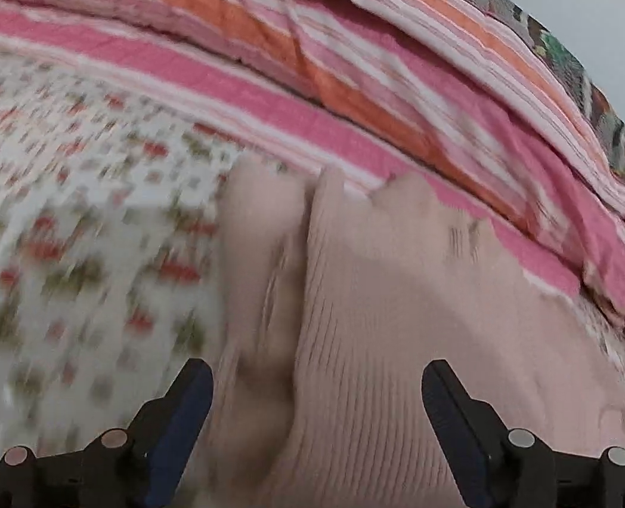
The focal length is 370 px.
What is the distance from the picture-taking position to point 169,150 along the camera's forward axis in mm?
247

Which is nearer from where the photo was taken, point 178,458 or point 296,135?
point 178,458

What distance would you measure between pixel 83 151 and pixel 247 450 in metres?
0.207

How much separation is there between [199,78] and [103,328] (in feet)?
0.910

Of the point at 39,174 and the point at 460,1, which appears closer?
the point at 39,174

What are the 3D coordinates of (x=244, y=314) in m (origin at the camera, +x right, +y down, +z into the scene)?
(-0.032, 0.028, 0.167)

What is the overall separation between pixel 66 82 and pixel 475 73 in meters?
0.390

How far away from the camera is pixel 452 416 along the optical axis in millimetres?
86

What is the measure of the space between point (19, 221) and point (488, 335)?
31.3 cm

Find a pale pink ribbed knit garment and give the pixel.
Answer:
(383, 322)

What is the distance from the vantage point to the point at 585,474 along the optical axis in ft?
0.188

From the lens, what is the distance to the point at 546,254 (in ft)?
1.423

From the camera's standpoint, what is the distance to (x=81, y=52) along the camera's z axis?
275 mm

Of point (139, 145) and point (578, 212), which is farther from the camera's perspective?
point (578, 212)

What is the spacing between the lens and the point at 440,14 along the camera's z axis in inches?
12.22

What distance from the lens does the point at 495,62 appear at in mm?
321

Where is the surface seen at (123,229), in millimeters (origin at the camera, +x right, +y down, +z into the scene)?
(-103, -14, 180)

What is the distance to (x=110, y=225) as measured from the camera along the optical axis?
0.581 feet
